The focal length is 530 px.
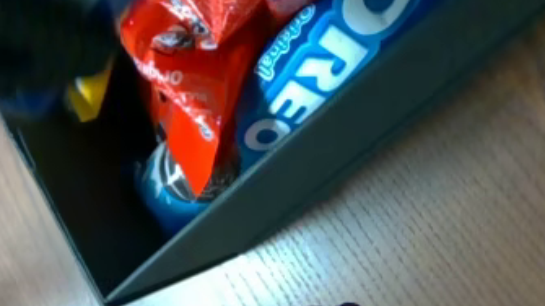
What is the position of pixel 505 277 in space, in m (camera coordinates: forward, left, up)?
(0.192, -0.088, -0.047)

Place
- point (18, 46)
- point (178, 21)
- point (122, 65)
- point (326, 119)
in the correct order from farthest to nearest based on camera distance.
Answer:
point (122, 65) > point (178, 21) > point (326, 119) > point (18, 46)

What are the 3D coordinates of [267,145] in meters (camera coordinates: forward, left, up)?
(0.193, 0.001, 0.003)

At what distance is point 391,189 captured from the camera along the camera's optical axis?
0.702 ft

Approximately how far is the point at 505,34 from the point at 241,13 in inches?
3.55

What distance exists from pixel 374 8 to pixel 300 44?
0.028 m

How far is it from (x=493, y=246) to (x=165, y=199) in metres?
0.131

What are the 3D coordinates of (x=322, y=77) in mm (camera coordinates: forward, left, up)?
(177, -17, 25)

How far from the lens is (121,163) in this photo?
0.238 metres

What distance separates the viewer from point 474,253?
198 millimetres

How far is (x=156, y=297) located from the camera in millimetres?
291

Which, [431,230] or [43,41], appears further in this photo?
[431,230]

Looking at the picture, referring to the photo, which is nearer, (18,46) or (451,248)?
(18,46)

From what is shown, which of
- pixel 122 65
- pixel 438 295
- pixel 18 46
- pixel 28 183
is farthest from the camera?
pixel 28 183

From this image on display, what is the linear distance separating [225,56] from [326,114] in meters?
0.059

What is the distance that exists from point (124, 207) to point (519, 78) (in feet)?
0.536

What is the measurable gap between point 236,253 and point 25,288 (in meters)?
0.183

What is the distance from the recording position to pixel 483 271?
19.6 cm

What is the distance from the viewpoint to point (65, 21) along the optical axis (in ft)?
0.332

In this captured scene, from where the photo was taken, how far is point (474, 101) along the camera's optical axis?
0.634 ft

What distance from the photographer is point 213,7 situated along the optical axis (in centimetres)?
17.7

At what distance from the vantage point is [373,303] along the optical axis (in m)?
0.222

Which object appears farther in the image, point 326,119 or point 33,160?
point 33,160
